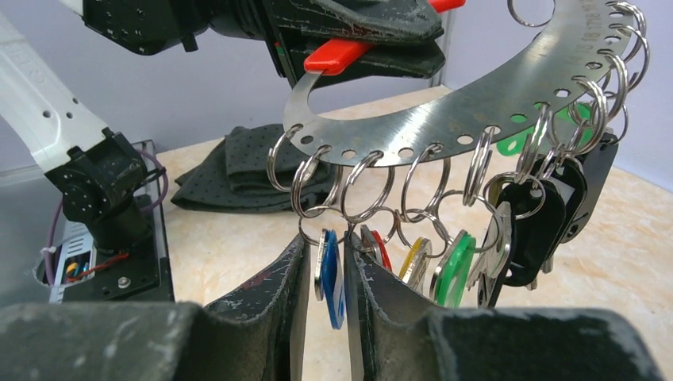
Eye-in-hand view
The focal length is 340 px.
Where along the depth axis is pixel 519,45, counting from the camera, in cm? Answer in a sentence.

Pixel 519,45 is at a depth of 69.7 centimeters.

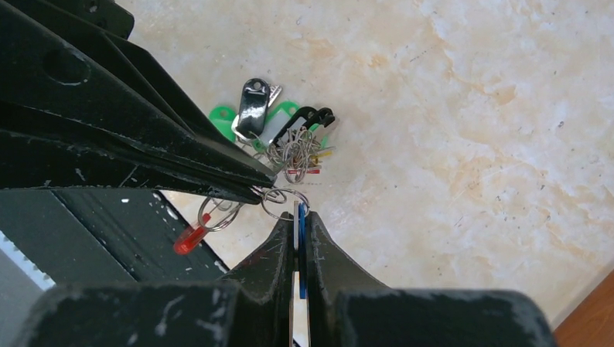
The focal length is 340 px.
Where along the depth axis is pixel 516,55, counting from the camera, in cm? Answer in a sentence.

Pixel 516,55 is at a depth of 27.6 centimeters.

